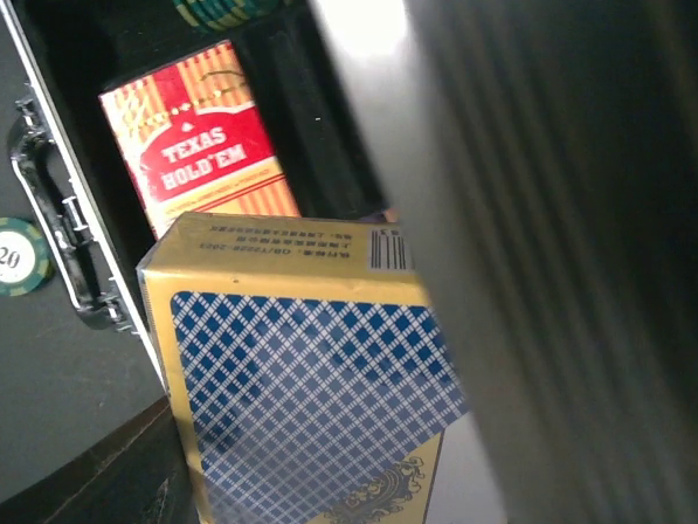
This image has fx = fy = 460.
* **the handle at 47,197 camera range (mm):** 225
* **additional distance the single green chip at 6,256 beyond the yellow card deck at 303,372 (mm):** 157
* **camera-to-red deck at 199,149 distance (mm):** 203
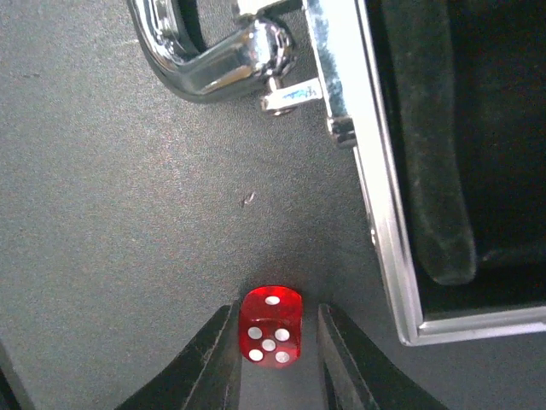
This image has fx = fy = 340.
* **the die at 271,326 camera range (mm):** 87
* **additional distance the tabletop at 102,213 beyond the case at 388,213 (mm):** 46
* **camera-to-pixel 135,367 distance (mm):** 115
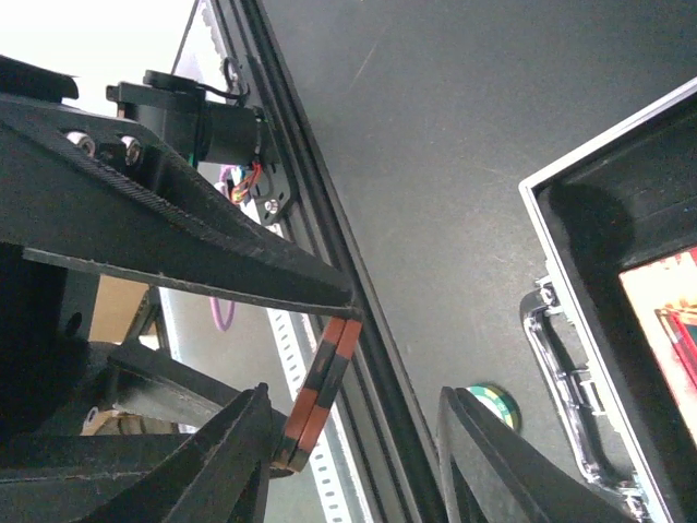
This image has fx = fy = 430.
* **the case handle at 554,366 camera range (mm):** 224
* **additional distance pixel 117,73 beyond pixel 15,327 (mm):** 587
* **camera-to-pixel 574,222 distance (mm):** 193
